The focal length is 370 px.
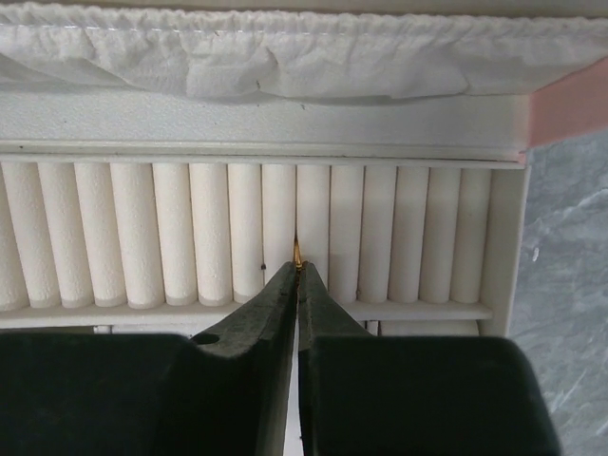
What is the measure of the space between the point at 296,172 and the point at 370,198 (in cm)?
3.1

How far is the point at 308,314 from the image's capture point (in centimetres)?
9.1

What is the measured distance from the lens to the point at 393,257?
0.155 m

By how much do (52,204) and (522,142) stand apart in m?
0.175

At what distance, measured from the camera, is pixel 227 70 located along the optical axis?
0.301 feet

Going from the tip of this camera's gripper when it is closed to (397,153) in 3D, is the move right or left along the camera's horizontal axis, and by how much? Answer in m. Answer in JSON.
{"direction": "right", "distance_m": 0.036}

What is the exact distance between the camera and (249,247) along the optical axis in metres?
0.148

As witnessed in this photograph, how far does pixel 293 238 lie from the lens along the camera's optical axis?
0.149 metres

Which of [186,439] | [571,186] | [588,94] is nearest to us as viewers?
[186,439]

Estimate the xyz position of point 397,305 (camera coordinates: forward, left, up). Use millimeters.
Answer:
(155, -36, -33)

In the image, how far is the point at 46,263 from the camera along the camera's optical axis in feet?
0.471

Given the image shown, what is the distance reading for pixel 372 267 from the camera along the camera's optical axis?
0.503ft

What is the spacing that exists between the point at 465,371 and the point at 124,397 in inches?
1.13

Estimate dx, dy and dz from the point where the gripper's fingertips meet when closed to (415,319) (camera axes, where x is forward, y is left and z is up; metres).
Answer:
(0.004, -0.048, -0.020)

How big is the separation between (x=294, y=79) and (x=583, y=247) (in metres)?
0.232

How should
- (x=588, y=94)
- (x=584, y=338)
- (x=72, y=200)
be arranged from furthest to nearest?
(x=584, y=338), (x=72, y=200), (x=588, y=94)

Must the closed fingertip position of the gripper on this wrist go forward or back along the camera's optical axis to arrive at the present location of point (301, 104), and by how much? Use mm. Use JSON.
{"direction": "back", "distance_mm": 25}

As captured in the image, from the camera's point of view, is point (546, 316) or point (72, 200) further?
point (546, 316)

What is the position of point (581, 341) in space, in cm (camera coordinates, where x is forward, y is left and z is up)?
(25.3, -18.5, -7.9)

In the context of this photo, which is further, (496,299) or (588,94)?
(496,299)

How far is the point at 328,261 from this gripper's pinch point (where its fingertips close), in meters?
0.013

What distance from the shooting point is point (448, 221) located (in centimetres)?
15.2

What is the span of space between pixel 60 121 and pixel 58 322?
0.247ft

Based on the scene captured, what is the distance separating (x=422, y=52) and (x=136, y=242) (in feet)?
0.390

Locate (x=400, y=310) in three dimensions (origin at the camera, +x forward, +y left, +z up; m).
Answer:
(0.153, -0.037, -0.034)

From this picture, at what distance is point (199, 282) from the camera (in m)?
0.150

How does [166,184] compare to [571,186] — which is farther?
[571,186]
